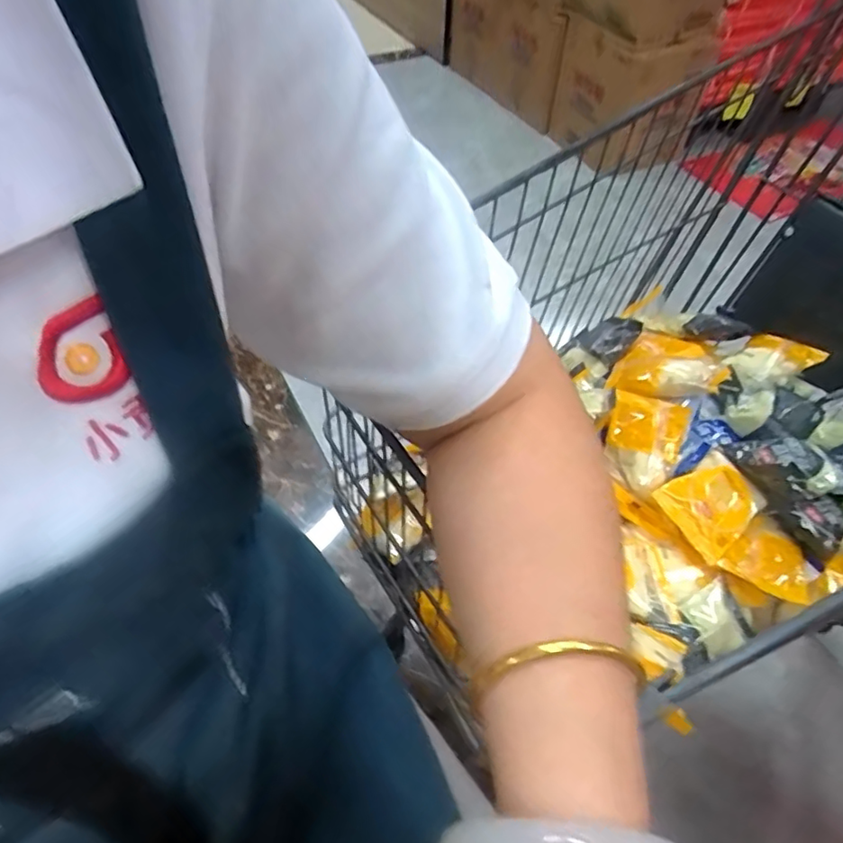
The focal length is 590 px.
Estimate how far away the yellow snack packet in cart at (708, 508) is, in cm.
54.3
